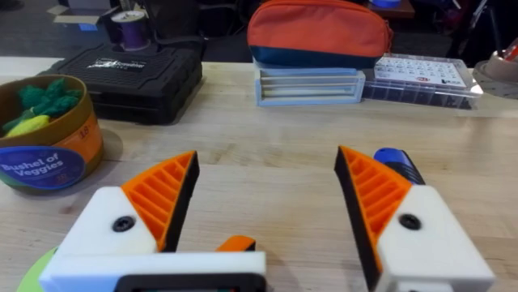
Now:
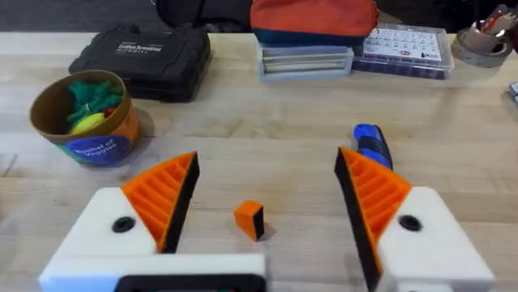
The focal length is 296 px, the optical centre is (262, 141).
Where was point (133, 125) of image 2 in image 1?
[94, 143]
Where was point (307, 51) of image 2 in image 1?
[312, 73]
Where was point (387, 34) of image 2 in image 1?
[399, 62]
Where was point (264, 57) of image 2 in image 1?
[262, 78]
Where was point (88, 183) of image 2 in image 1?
[18, 217]
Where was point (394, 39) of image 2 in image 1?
[408, 67]
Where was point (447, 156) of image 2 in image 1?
[499, 193]
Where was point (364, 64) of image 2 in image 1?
[377, 90]
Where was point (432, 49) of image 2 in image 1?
[453, 77]
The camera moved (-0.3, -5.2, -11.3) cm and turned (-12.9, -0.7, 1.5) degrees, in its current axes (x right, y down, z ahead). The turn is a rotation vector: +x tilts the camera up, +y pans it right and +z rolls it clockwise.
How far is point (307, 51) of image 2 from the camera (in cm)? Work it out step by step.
Match in image 1: (312, 73)
Lens distortion: small
Without the rotation = (312, 73) rotated by (12.9, 0.7, -1.5) degrees = (317, -4)
Parallax in y = -4 - 51 = -55 px
Pixels from centre = -4 - 141 = -145 px
Depth = (focal length * move down - pixels from centre * move ahead) / parallax = (296 * (-5.2) - (-145) * (-11.3)) / (-55) = (-1539.2 - 1638.5) / (-55) = -3177.7 / (-55) = 57.8 cm
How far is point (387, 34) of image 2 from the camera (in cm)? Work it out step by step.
Match in image 1: (399, 62)
Lens distortion: small
Without the rotation = (399, 62) rotated by (12.9, 0.7, -1.5) degrees = (413, -20)
Parallax in y = -20 - 34 = -54 px
Pixels from centre = -20 - 141 = -161 px
Depth = (focal length * move down - pixels from centre * move ahead) / parallax = (296 * (-5.2) - (-161) * (-11.3)) / (-54) = (-1539.2 - 1819.3) / (-54) = -3358.5 / (-54) = 62.2 cm
